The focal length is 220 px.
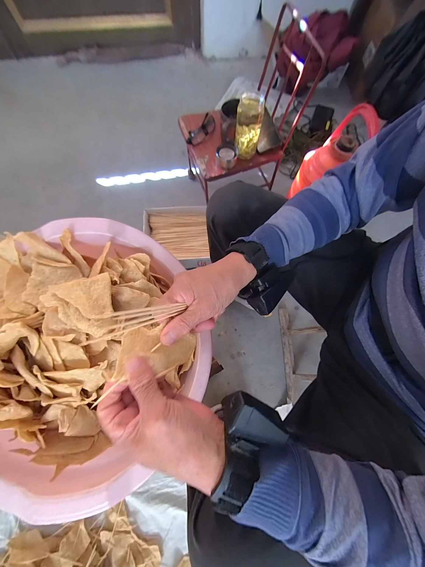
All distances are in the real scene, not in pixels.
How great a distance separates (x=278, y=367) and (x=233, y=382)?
0.530 feet

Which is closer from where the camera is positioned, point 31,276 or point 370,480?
point 370,480

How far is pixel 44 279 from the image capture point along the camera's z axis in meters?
0.32

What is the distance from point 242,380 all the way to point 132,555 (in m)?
0.50

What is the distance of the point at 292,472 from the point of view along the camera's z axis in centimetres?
20.5

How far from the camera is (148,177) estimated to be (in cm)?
94.5

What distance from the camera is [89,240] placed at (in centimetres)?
36.1

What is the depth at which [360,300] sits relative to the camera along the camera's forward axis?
356 millimetres

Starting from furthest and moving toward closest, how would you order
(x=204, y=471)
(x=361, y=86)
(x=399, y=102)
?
(x=361, y=86) → (x=399, y=102) → (x=204, y=471)

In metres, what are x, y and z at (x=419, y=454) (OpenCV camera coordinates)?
(0.270, 0.224, 0.284)

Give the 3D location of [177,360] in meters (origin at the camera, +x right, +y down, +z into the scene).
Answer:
(-0.040, 0.090, 0.253)

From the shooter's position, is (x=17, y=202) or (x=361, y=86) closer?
(x=17, y=202)

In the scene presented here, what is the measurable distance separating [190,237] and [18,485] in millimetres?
678

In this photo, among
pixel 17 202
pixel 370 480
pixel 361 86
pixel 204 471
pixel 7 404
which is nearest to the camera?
pixel 204 471

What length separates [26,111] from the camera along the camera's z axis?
36.86 inches

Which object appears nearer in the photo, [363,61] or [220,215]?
[220,215]

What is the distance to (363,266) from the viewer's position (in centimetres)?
37.1

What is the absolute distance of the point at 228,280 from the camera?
0.859 ft

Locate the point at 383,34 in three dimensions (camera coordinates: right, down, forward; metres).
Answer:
(0.850, -1.240, 1.081)

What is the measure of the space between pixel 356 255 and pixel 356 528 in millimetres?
343

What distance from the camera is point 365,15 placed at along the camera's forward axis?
3.518 feet

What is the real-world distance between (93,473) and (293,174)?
1.14m

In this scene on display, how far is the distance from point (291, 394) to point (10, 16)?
5.685 feet
